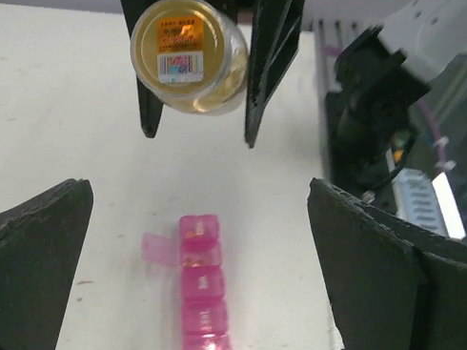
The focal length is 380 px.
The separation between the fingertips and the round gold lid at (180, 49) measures 55 millimetres.
